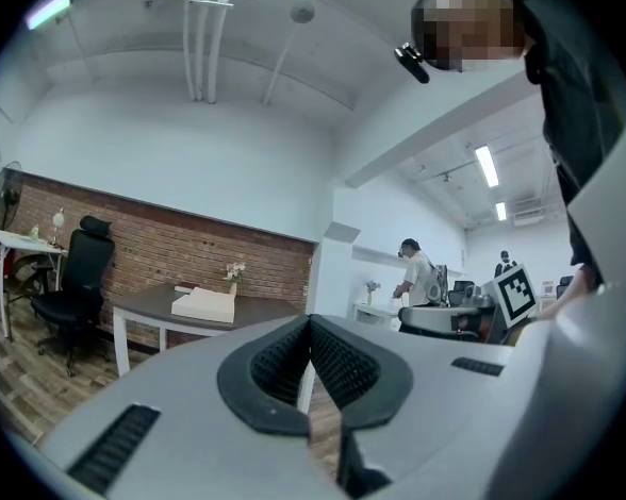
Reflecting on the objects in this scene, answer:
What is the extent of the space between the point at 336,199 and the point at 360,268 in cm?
103.0

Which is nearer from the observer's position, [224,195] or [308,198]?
[224,195]

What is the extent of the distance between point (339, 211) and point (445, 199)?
11.480 feet

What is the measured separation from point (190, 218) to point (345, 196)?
1666 millimetres

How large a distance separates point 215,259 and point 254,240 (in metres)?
0.434

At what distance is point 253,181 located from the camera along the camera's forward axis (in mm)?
1510

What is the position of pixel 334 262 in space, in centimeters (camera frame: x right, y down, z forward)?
(24.4, 13.8, 178.5)

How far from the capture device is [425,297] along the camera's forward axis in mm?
1522

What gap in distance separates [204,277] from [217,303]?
0.632 meters

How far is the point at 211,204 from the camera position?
131.0 cm

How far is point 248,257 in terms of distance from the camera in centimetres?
156.4

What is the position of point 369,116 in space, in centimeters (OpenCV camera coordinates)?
(66.0, -151.5, 143.3)

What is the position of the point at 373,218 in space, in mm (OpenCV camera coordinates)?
(897, -463, 2278)

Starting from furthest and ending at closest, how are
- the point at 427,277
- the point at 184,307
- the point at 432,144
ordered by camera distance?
the point at 427,277
the point at 432,144
the point at 184,307

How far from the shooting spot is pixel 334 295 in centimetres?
174.6

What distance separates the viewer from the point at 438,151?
1.986 m

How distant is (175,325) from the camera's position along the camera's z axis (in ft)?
2.009

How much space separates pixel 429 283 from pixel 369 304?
2.621 feet

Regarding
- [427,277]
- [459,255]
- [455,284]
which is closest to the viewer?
[427,277]

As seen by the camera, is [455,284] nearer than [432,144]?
No

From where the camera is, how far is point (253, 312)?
105.3 cm

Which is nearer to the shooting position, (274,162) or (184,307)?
(184,307)

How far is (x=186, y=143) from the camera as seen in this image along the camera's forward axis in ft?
3.908
